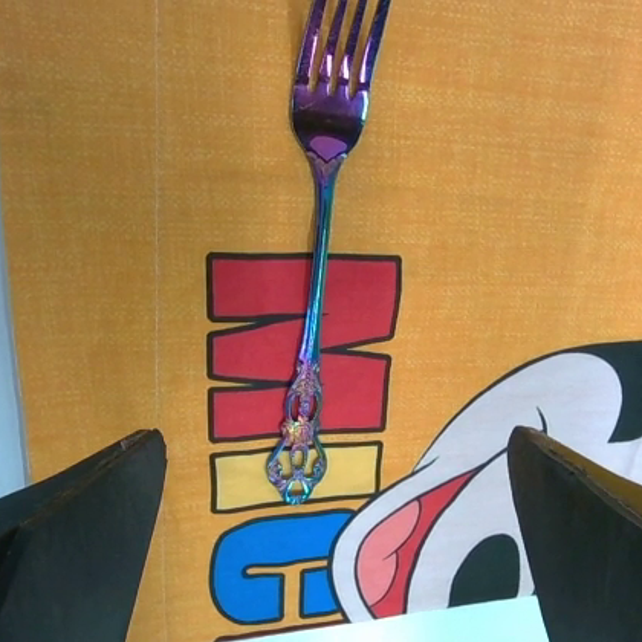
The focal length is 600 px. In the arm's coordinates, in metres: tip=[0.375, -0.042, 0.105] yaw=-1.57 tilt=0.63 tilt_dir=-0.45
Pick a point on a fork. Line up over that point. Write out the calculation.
Fork: pixel (320, 259)
Spot straight below the gripper: (268, 352)
Error right in the picture ≈ 0.019 m
Error up in the picture ≈ 0.035 m
Picture right, in the arm's axes = (cos(yaw), sin(yaw)) = (cos(-1.57), sin(-1.57)) = (0.001, -1.000)
Picture up, in the arm's axes = (-sin(yaw), cos(yaw)) = (1.000, 0.001)
Move = error right × picture right + error up × picture up = 0.019 × (0.001, -1.000) + 0.035 × (1.000, 0.001) = (0.035, -0.019) m
Goal = tip + move = (0.375, -0.042) + (0.035, -0.019) = (0.410, -0.061) m
Length of the move = √(0.035² + (-0.019)²) = 0.040 m
Lined up before moving (within 0.02 m)? 0.040 ≥ 0.02, so no
